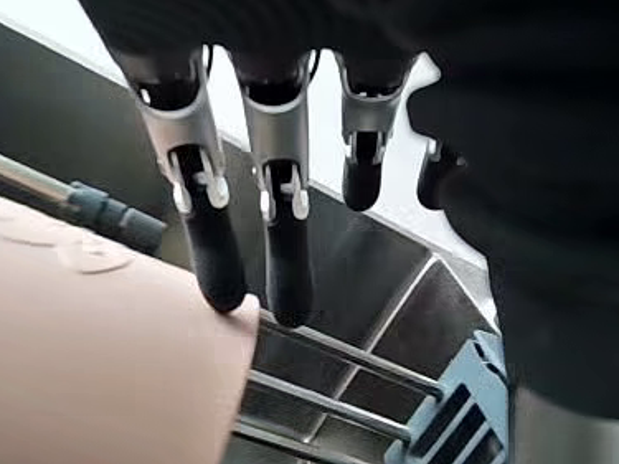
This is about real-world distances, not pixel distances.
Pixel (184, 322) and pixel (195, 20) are 7 cm apart.
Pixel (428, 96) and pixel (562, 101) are 2 cm apart.
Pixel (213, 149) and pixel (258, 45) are 5 cm apart.
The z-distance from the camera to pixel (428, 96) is 7 cm.
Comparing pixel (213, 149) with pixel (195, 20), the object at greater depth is pixel (213, 149).
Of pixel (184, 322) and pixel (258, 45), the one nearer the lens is pixel (258, 45).
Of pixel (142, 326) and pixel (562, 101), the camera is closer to pixel (562, 101).
